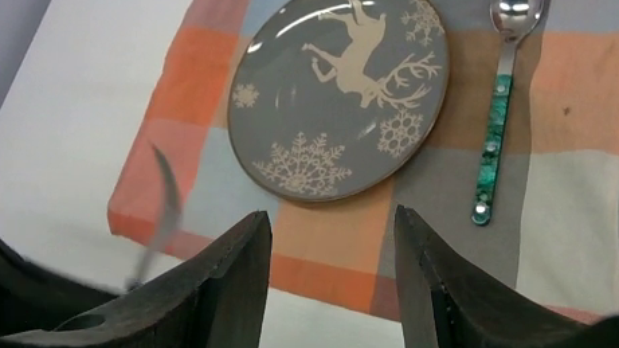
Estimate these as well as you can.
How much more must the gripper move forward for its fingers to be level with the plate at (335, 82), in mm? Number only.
269

